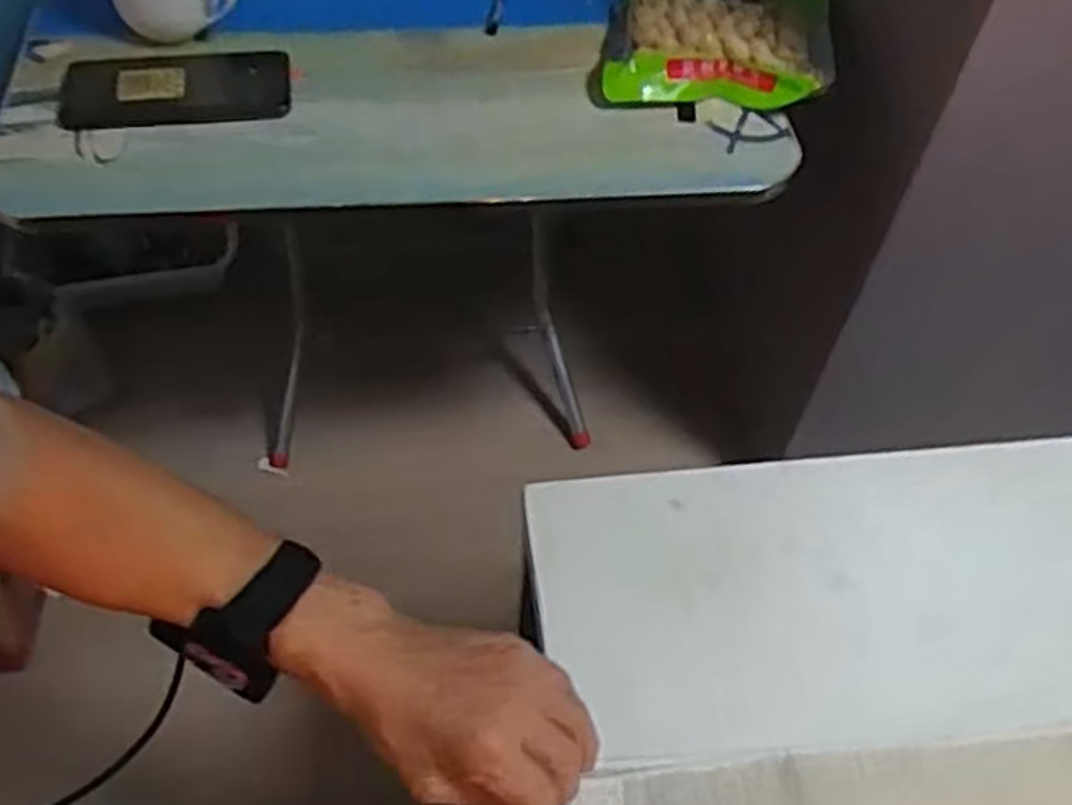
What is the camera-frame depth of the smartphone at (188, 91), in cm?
72.4
